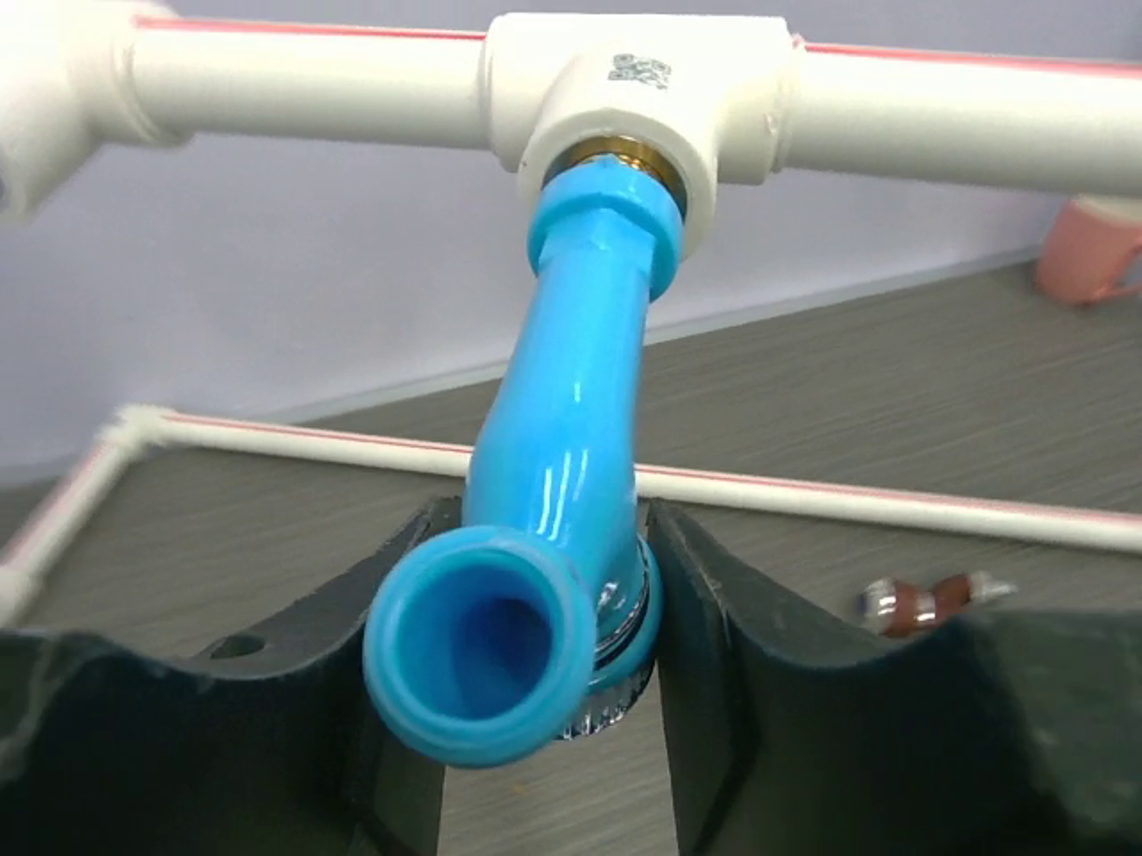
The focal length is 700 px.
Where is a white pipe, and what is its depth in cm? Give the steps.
Pixel: (898, 115)
Edges: (962, 182), (970, 58)
Size in pixels = √((970 − 962)² + (182 − 58)²) = 124 px
Real size ≈ 2.4 cm
Depth = focal length × real size / size in pixels = 700 × 2.4 / 124 = 13.5 cm
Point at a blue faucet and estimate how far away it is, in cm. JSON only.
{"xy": [521, 614], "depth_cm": 7.1}
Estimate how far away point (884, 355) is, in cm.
66.8
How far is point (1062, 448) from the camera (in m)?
0.585
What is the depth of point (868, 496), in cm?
52.3
